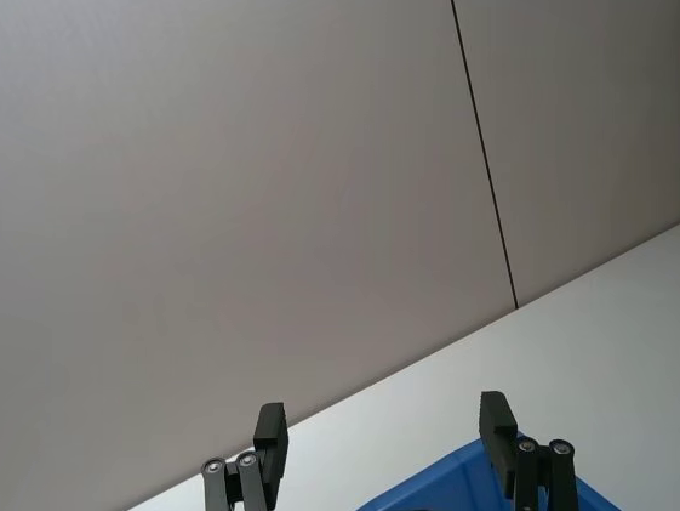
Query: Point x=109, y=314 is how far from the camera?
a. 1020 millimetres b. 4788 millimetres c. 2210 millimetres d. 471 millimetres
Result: d
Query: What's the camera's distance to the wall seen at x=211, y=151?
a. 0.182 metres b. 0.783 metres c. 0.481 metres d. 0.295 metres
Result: c
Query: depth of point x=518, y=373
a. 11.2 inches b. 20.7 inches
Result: b
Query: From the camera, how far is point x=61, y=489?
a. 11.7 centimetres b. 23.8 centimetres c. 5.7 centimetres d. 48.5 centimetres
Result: d
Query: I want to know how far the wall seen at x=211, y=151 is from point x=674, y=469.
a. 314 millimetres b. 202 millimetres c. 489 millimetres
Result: c
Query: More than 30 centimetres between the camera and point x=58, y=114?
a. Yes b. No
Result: a
